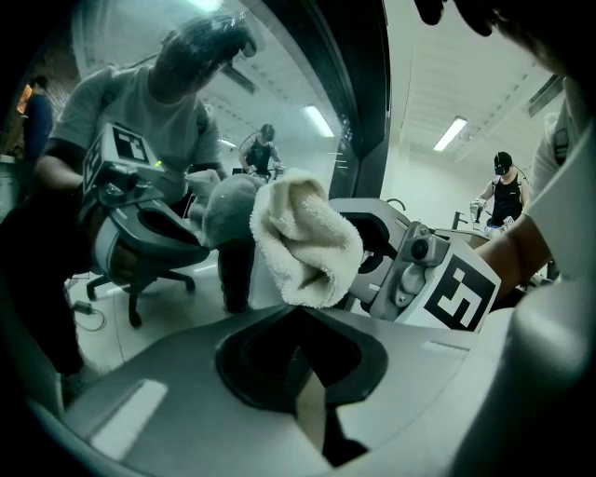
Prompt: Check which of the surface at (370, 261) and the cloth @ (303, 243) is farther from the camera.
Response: surface at (370, 261)

